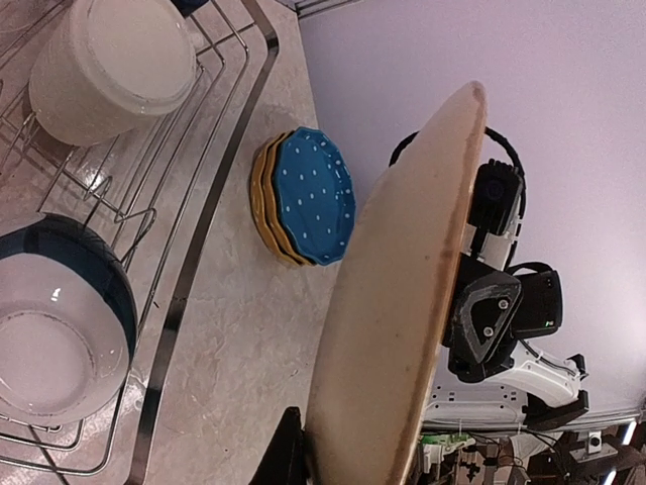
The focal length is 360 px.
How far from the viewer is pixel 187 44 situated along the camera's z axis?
0.204m

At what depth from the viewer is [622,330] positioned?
0.558 m

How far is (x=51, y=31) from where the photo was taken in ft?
0.646

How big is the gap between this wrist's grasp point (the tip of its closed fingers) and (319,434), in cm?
2.4

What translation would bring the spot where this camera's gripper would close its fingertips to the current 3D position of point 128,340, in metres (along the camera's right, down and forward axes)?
(-0.097, -0.003, 0.059)

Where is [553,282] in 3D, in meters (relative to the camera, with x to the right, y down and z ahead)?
(0.217, 0.037, 0.288)

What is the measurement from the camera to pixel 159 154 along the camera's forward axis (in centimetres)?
31.7

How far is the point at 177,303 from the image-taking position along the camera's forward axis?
0.326 meters

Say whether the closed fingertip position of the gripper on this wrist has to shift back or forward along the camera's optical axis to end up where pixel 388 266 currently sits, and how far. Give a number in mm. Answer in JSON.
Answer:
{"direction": "back", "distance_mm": 21}

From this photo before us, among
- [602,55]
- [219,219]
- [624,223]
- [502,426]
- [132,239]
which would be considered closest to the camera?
[132,239]

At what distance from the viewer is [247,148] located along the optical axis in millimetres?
448

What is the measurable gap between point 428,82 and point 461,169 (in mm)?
652

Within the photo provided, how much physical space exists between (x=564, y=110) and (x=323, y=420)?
0.693m

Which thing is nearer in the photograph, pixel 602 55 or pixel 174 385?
pixel 174 385

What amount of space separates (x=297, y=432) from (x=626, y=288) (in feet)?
2.548

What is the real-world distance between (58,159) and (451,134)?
0.278 meters

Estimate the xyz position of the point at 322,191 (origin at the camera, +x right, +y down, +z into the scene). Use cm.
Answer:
(-0.2, -7.5, 51.3)

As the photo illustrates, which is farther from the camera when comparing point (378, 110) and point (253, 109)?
point (378, 110)

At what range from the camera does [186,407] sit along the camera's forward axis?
31.6 cm

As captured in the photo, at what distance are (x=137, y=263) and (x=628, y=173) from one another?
0.783 m

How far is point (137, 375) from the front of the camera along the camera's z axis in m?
0.272

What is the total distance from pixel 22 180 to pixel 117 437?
0.220 m

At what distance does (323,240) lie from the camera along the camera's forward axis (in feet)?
1.644

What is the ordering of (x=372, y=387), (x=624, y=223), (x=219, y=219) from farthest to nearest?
(x=624, y=223), (x=219, y=219), (x=372, y=387)

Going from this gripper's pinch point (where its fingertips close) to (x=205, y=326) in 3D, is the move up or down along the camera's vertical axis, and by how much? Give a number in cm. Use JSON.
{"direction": "down", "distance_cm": 3.8}

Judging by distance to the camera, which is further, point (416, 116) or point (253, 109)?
point (416, 116)

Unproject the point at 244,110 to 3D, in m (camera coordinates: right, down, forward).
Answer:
(-0.106, -0.176, 0.446)
